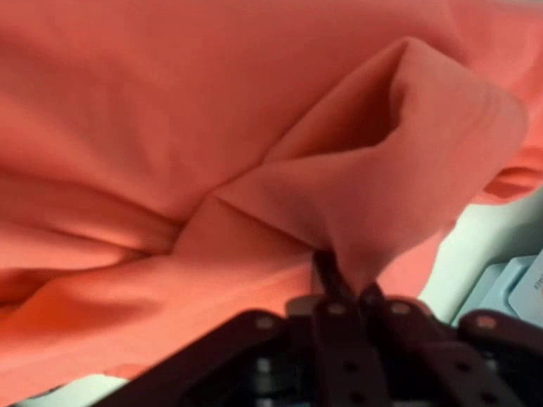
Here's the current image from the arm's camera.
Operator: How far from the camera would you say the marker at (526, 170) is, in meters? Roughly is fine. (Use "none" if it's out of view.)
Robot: none
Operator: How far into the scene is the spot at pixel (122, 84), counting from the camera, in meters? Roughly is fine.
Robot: I'd say 0.16 m.
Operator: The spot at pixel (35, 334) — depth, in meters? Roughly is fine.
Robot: 0.17 m from the camera.
